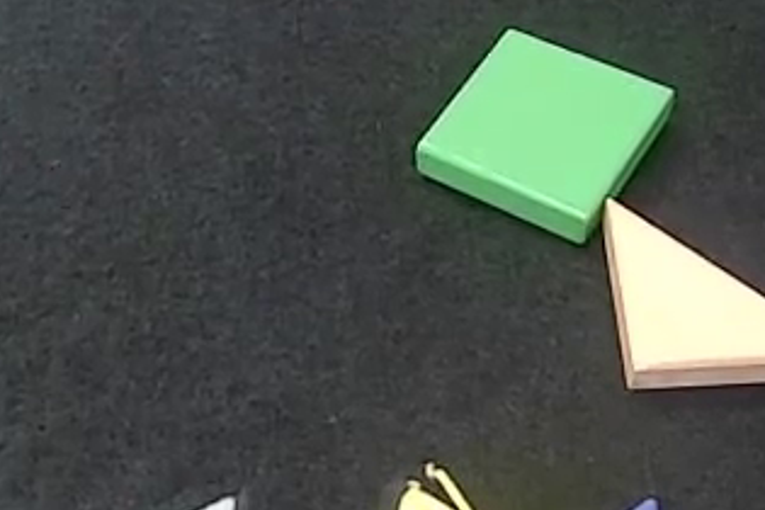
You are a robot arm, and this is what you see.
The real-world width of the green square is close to 3.6 centimeters.
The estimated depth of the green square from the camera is 20.3 centimeters.
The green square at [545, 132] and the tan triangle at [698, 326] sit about 4.7 centimeters from each other.
